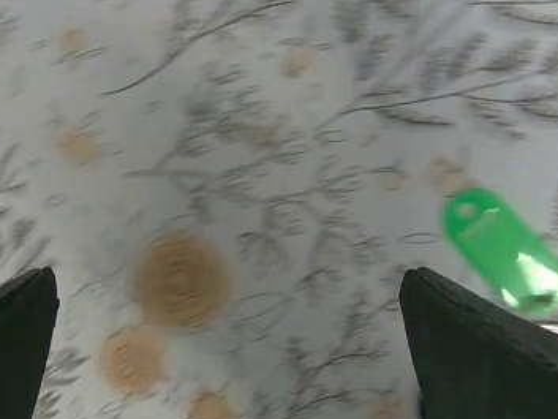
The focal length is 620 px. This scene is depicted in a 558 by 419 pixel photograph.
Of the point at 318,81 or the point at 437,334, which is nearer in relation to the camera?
the point at 437,334

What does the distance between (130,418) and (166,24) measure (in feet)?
0.519

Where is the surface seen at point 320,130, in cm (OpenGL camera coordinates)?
(1.4, 2.8, -22.5)

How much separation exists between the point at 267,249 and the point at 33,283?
11.3 centimetres

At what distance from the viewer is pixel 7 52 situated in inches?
9.60

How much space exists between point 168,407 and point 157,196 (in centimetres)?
8.5

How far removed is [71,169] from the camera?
244 millimetres

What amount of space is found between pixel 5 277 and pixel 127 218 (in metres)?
0.063

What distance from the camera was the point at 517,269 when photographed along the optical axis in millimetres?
218

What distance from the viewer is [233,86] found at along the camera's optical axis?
0.751 ft

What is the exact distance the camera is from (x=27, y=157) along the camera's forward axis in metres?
0.247

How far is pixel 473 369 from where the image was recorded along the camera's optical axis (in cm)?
11.1

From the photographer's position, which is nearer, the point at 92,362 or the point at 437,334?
the point at 437,334

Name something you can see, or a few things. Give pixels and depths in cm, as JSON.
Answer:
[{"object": "green key", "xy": [505, 250], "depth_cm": 21.8}]

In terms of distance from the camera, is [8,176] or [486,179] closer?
[486,179]

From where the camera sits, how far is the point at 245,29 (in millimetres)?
226

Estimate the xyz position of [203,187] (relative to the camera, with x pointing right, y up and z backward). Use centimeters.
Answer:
(-2.9, 0.8, -23.5)

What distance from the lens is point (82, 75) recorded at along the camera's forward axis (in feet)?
0.784
